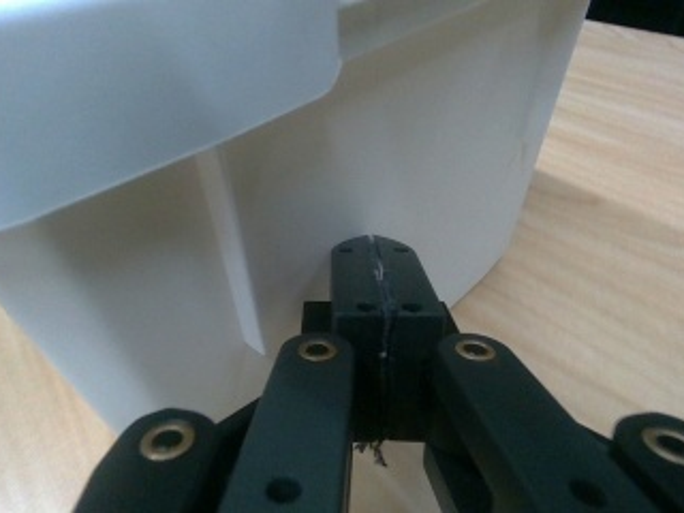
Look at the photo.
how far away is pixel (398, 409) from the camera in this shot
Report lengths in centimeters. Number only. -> 8.2
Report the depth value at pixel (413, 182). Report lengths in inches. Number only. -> 4.4
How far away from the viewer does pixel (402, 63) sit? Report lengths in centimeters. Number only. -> 8.6
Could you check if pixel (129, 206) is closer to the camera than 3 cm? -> no
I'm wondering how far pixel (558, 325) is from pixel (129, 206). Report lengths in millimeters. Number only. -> 163
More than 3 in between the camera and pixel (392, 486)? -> yes
